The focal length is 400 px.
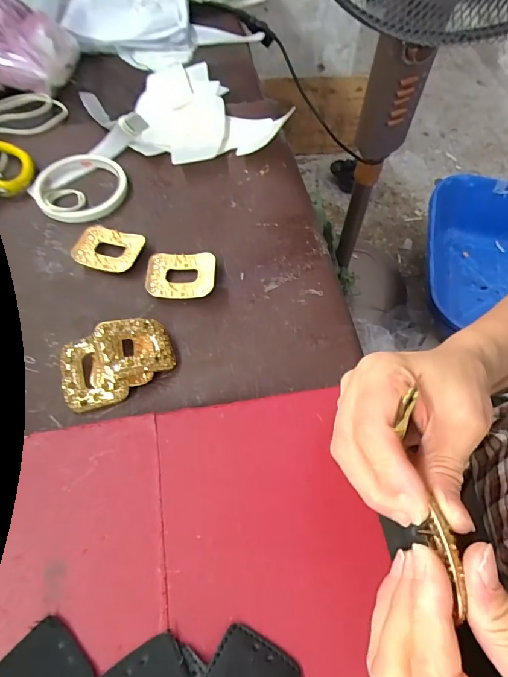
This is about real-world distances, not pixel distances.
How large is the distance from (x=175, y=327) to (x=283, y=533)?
180 mm

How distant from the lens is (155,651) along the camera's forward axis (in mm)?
210

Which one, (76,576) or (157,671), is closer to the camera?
(157,671)

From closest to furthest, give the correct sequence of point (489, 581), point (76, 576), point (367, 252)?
point (489, 581) → point (76, 576) → point (367, 252)

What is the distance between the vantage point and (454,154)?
60.74 inches

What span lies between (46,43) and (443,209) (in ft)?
3.566

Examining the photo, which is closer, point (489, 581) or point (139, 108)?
point (489, 581)

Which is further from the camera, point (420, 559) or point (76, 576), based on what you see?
point (76, 576)

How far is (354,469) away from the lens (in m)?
0.190

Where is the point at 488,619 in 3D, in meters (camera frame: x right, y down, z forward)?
(0.088, 0.106, 0.152)

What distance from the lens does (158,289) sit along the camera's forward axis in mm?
349

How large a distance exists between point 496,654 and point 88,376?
11.00 inches

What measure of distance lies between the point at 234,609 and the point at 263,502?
58mm

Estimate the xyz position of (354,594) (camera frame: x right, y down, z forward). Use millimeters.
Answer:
(55, 141, 222)

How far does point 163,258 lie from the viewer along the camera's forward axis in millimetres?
363

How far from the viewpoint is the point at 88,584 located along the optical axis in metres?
0.229

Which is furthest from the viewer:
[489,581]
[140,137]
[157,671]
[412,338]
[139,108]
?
[412,338]

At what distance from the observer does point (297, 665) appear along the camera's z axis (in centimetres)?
21.0

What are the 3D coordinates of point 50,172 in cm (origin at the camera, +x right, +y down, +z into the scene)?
(-21.4, -17.5, 42.5)

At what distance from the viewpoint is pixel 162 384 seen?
309 millimetres

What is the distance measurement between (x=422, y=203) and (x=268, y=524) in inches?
56.05

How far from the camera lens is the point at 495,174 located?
1503 mm

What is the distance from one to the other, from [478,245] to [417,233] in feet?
0.609
